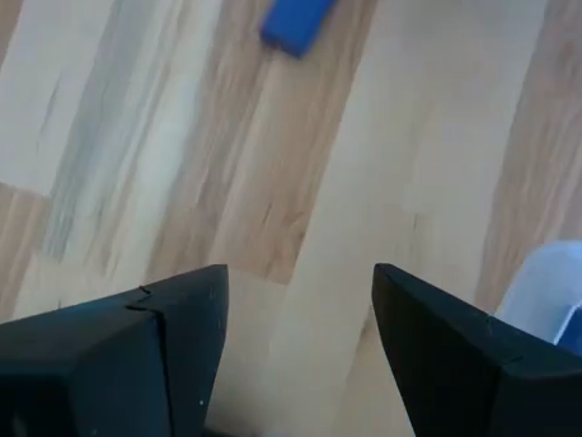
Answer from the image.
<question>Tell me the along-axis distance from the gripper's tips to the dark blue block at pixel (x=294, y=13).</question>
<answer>About 134mm.</answer>
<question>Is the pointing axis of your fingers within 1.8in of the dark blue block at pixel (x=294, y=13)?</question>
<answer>No.</answer>
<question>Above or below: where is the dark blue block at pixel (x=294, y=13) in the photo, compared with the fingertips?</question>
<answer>Above.</answer>
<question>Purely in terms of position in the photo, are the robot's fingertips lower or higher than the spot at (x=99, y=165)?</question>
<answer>Lower.</answer>
